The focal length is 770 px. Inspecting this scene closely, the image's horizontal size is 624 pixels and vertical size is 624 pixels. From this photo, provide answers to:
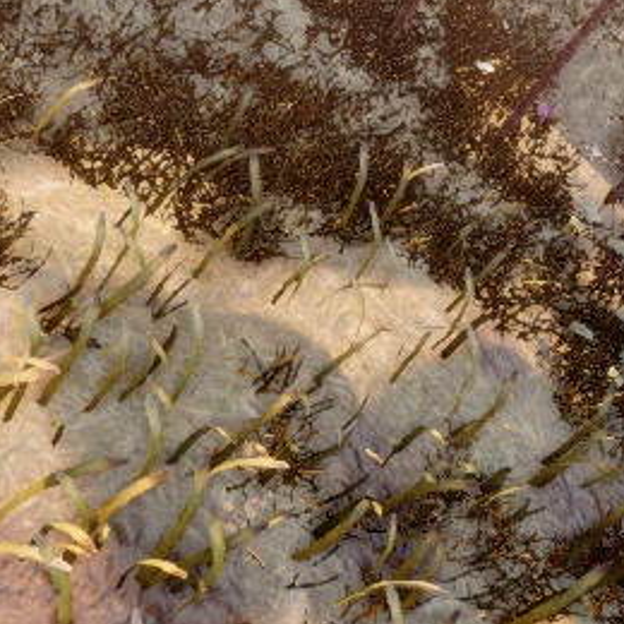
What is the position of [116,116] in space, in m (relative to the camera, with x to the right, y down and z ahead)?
(-1.99, -2.02, 7.93)

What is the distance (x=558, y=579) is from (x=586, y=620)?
0.37m

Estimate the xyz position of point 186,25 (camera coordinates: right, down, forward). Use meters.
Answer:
(-1.46, -3.38, 9.01)

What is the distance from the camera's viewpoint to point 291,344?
6963 millimetres

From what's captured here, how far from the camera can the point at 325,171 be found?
8.41m

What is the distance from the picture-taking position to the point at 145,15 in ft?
29.0

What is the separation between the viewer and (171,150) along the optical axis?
798 cm

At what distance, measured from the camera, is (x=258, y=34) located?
9501mm

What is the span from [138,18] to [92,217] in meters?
3.28

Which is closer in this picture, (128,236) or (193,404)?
(128,236)

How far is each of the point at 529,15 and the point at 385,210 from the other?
9018 mm

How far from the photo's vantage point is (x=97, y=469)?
4128mm

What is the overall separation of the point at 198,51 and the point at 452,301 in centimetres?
396

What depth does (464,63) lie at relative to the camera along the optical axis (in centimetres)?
1275

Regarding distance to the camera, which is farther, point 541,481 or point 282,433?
point 541,481

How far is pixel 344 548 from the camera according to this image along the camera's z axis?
19.2 ft

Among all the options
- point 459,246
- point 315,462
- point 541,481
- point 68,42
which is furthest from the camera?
point 459,246

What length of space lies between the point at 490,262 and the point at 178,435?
373cm

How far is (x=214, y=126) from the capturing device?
8301 mm

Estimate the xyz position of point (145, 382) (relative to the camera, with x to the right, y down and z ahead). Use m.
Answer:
(-1.23, 0.52, 5.77)

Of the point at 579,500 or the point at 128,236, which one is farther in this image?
the point at 579,500

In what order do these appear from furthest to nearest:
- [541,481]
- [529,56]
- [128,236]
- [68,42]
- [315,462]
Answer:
[529,56], [68,42], [541,481], [315,462], [128,236]

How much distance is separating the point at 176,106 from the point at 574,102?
8685 mm
